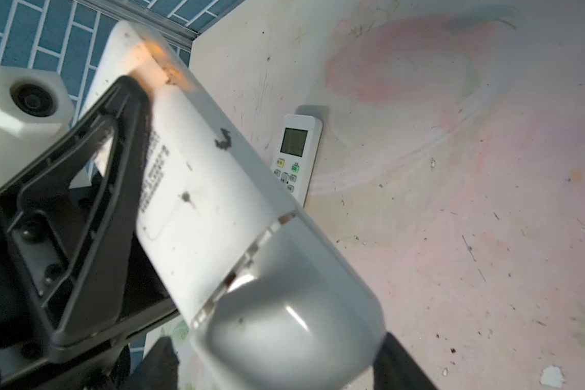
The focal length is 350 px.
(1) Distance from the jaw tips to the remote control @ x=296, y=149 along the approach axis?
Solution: About 272 mm.
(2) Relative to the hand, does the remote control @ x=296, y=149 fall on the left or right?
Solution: Right.
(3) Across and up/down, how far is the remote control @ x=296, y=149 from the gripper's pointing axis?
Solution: 33 mm to the right / 76 mm down.
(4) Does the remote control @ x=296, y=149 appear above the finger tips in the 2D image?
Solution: Yes.
